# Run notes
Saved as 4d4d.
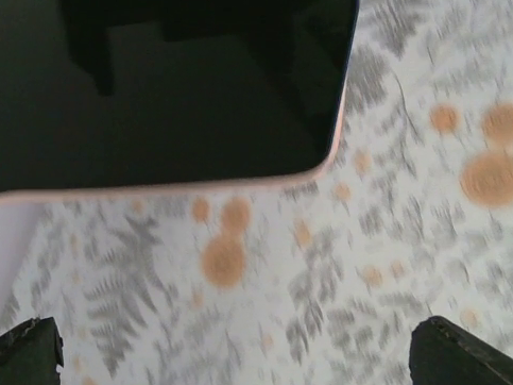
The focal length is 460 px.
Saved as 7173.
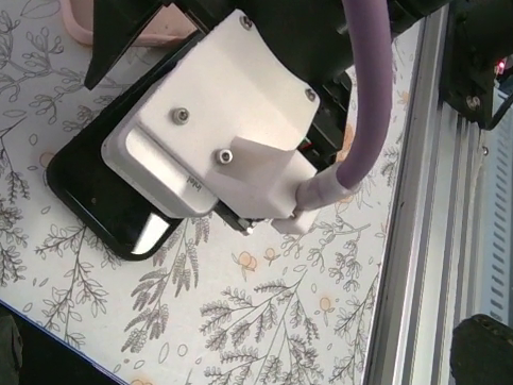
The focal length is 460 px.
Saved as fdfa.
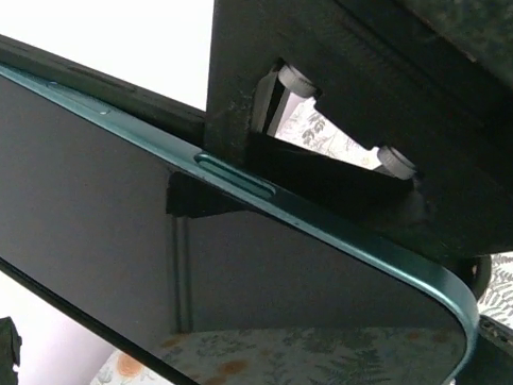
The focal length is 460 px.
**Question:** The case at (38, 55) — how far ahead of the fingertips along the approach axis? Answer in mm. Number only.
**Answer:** 39

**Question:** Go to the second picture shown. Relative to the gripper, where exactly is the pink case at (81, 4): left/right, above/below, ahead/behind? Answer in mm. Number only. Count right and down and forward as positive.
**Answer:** (-94, -48, +231)

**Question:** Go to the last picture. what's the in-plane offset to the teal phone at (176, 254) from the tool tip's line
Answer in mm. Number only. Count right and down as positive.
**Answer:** (-13, -11)

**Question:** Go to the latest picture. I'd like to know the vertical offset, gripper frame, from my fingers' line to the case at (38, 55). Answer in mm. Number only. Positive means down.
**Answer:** -52

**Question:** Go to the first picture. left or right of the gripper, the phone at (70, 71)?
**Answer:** left

